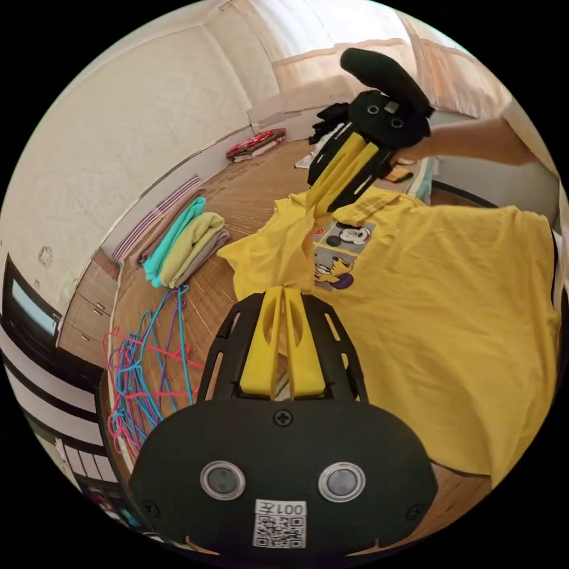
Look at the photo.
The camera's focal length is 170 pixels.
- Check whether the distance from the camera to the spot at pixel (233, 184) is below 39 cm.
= No.
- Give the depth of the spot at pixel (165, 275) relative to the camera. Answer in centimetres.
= 36.2
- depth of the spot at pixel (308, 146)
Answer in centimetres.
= 86.3
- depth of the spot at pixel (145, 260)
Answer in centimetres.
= 33.5
